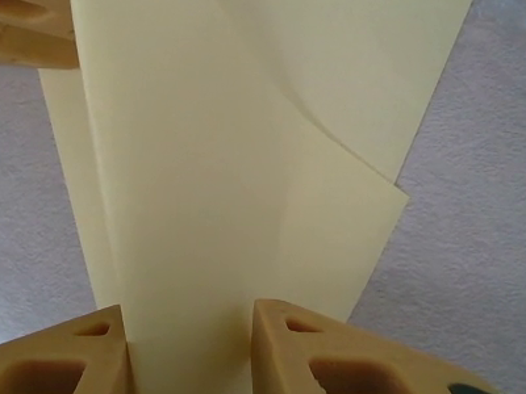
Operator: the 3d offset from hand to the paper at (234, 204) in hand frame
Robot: Looks like 0.7 centimetres right, 1.0 centimetres up and 2.5 centimetres forward.
